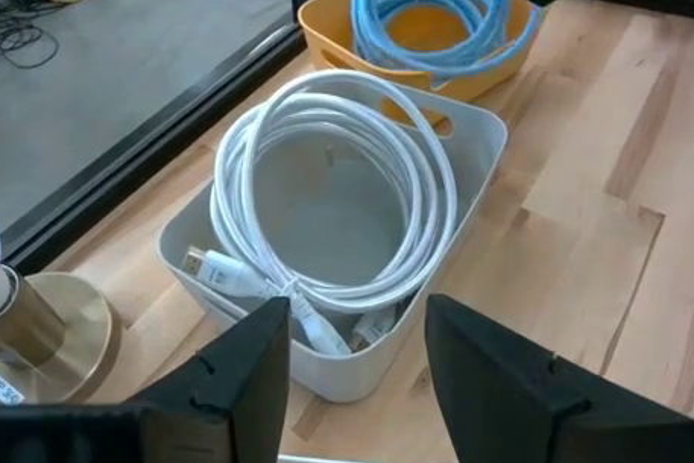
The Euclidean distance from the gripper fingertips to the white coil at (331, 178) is 11.4 inches.
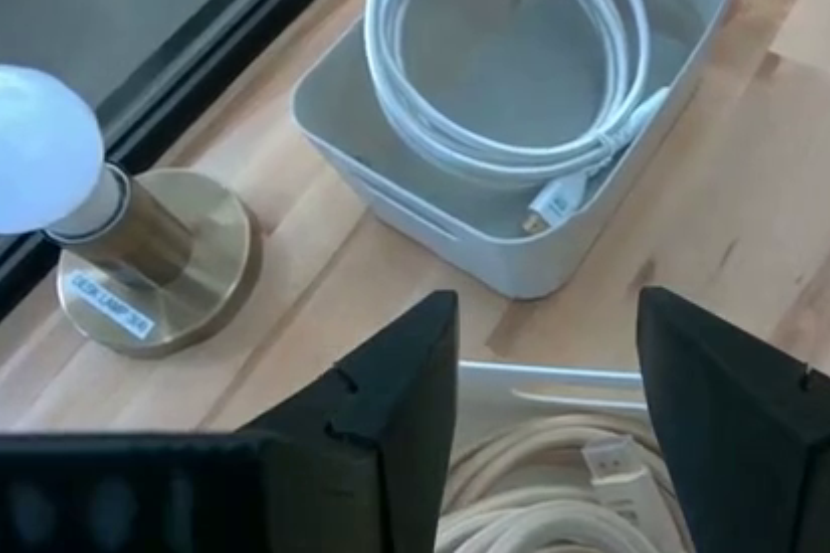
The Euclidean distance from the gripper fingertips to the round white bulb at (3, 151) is 7.9 inches.
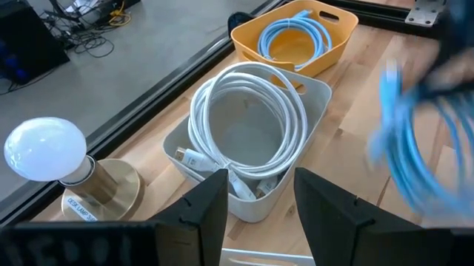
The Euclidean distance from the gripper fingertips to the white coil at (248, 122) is 11.2 inches.
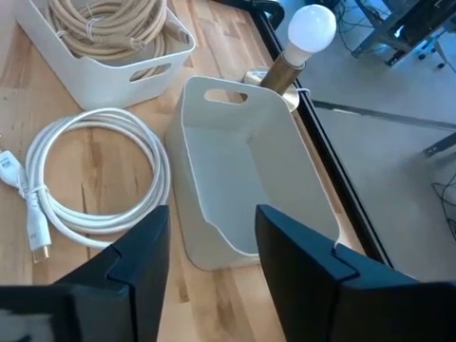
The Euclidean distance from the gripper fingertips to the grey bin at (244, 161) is 12.1 inches.
